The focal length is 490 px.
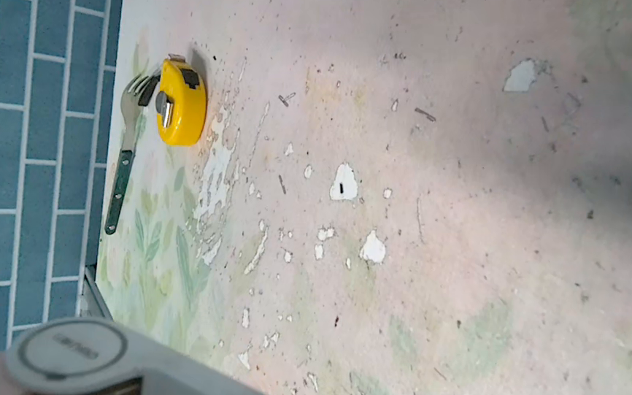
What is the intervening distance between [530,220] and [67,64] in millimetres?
640

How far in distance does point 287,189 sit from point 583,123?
16.8cm

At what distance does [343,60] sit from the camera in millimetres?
243

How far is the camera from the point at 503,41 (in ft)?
0.557

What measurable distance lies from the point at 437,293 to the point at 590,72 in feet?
0.300

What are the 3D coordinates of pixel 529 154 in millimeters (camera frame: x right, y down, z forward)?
(71, -13, 162)

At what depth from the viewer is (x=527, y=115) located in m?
0.162

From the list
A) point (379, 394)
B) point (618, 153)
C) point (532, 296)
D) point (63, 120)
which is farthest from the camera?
point (63, 120)

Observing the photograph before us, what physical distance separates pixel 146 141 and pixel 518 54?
0.417m

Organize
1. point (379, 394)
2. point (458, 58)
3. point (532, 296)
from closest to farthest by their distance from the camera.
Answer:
point (532, 296) → point (458, 58) → point (379, 394)

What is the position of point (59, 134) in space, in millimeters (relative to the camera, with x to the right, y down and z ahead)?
(-336, -77, 656)

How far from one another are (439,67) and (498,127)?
1.45 inches

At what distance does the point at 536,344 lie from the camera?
15.9cm

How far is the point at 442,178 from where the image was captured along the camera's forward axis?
191 millimetres

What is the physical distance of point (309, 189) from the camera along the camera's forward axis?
10.47 inches

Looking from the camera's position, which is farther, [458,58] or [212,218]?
[212,218]

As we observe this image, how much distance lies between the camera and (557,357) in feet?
0.504

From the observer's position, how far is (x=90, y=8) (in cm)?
63.8

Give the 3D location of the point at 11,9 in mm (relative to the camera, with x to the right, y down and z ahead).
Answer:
(-362, -211, 591)

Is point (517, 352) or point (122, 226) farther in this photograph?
point (122, 226)

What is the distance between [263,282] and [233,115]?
0.112 metres

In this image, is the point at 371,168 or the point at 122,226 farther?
the point at 122,226

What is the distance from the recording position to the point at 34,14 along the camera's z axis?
605 millimetres
